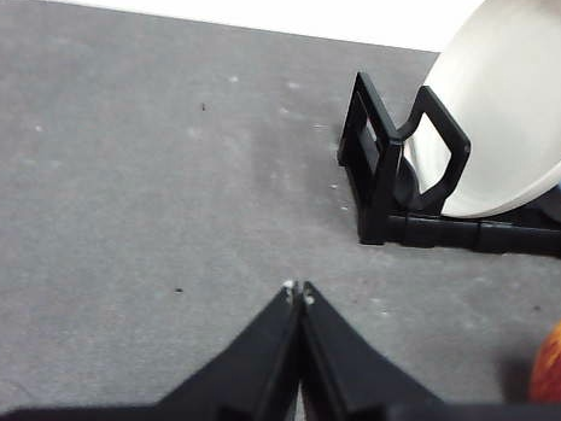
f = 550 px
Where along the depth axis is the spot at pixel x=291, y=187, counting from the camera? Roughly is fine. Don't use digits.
four hundred fifteen millimetres
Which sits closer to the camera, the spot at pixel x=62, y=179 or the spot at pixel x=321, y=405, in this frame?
the spot at pixel x=321, y=405
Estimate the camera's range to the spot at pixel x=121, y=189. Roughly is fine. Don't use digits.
three hundred seventy-seven millimetres
